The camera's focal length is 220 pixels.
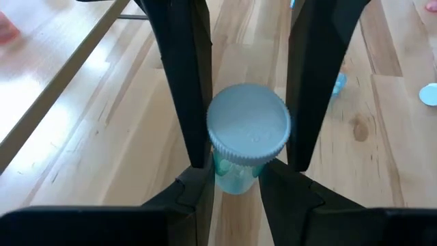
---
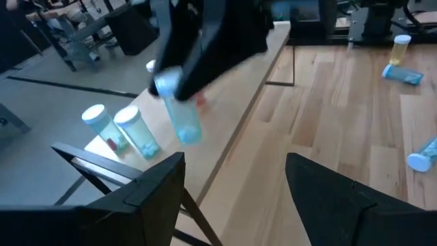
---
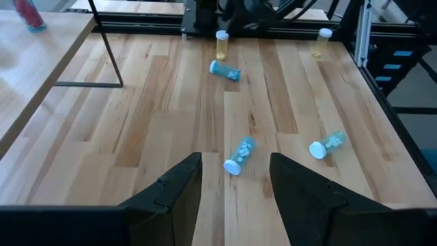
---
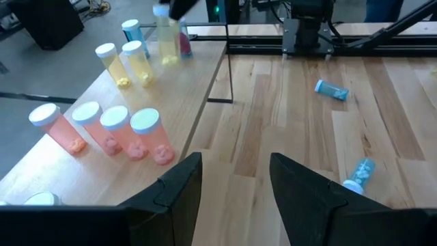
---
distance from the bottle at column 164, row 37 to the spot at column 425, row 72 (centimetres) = 56.6
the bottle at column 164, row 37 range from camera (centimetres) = 32.9
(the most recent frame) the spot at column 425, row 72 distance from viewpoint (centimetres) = 48.9
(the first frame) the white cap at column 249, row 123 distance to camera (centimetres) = 6.8
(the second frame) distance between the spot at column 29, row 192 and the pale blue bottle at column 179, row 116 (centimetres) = 219.0
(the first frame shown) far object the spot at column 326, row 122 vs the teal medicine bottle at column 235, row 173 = spot at column 326, row 122
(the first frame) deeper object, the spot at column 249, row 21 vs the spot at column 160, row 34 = spot at column 249, row 21
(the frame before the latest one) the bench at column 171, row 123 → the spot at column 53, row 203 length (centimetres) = 20.2
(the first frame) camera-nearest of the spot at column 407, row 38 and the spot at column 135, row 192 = spot at column 135, row 192
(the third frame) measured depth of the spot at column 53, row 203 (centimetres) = 29.9
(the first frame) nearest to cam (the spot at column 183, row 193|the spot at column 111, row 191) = spot at column 183, row 193
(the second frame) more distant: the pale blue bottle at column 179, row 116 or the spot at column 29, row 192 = spot at column 29, row 192
